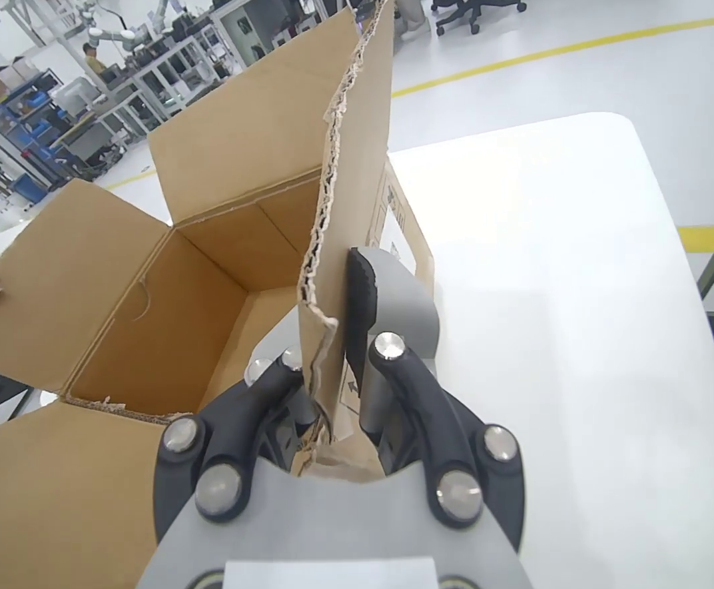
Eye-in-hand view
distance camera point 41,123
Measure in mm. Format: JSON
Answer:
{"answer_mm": 3623}
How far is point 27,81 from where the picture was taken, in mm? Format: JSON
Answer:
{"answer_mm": 3291}
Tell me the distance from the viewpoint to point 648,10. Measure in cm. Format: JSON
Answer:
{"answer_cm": 173.3}
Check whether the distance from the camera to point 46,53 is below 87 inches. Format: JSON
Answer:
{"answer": false}
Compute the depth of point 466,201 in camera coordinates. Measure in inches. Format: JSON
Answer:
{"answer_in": 17.7}
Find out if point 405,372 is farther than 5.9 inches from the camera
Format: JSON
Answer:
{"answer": false}
